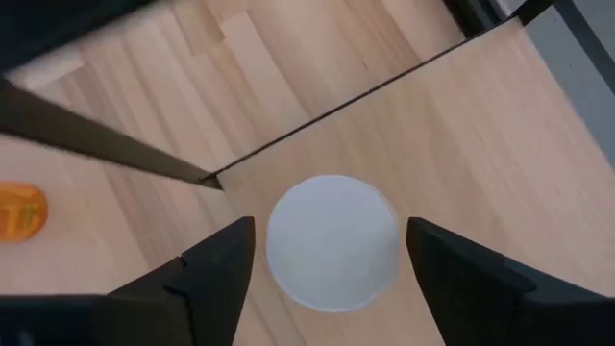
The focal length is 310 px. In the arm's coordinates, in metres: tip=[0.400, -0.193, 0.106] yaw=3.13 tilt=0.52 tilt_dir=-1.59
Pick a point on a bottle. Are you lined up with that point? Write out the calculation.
Bottle: pixel (24, 208)
Spot straight below the gripper: (335, 228)
Error right in the picture ≈ -0.185 m
Error up in the picture ≈ 0.010 m
Picture right, in the arm's axes = (cos(yaw), sin(yaw)) = (cos(3.13), sin(3.13)) = (-1.000, 0.012)
Picture up, in the arm's axes = (-sin(yaw), cos(yaw)) = (-0.012, -1.000)
Move = error right · picture right + error up · picture up = -0.185 · (-1.000, 0.012) + 0.010 · (-0.012, -1.000) = (0.185, -0.012) m
Target = tip + move = (0.400, -0.193) + (0.185, -0.012) = (0.585, -0.205) m
Length of the move = √(0.185² + (-0.012)²) = 0.185 m
Lined up (within 0.02 m)? 0.185 ≥ 0.02, so no
